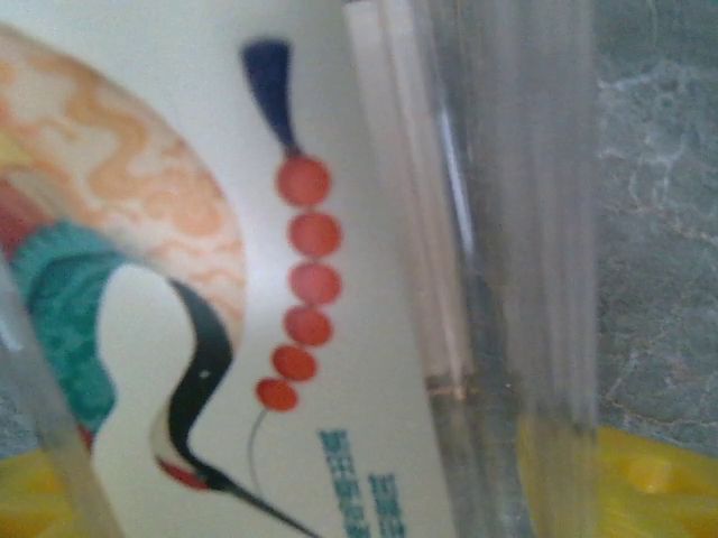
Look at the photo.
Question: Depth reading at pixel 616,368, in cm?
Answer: 9.2

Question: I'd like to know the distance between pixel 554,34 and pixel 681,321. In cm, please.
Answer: 6.1

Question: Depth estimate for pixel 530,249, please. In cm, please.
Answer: 8.6

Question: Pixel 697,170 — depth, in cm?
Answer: 7.7

